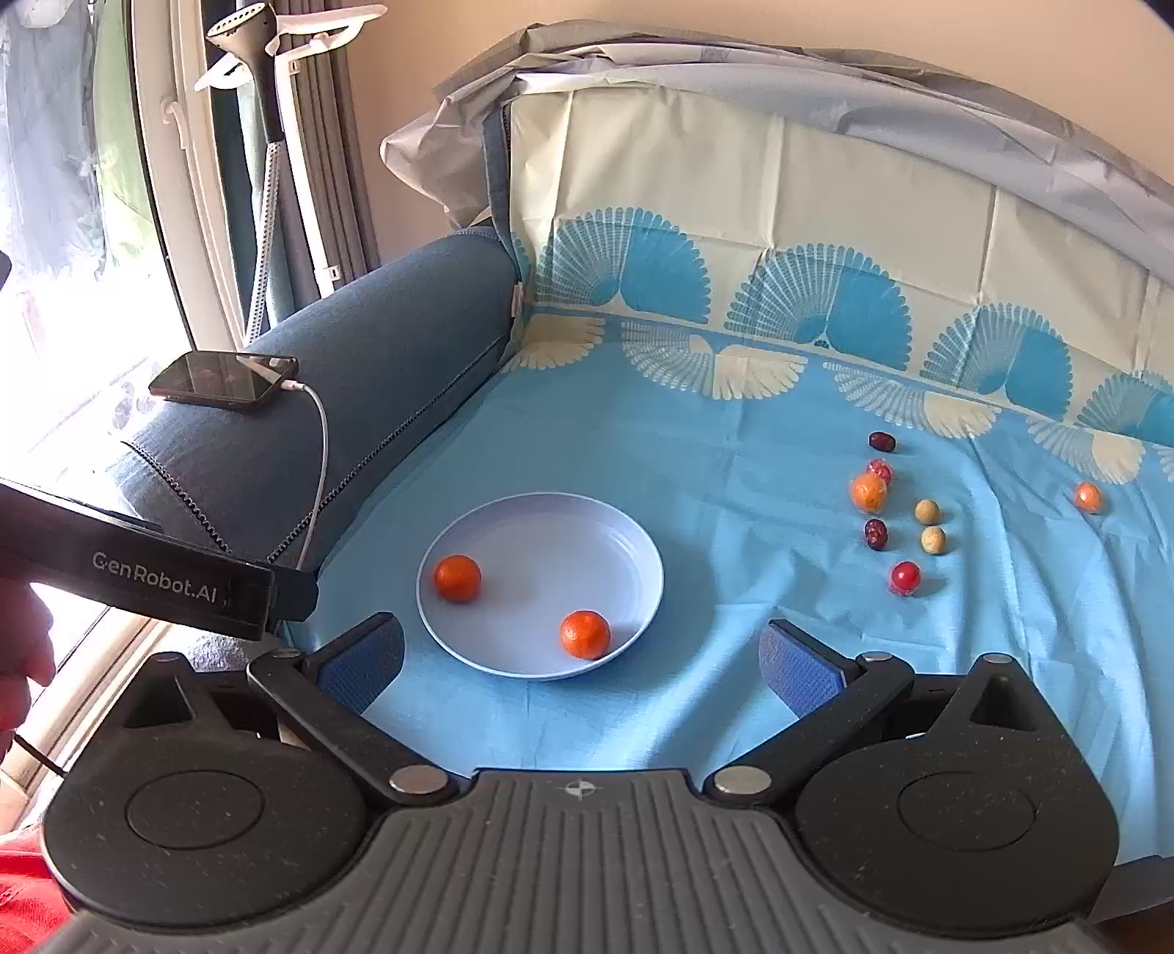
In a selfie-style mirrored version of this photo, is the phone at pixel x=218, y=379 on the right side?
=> Yes
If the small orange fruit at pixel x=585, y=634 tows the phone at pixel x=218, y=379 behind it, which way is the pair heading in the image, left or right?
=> Right
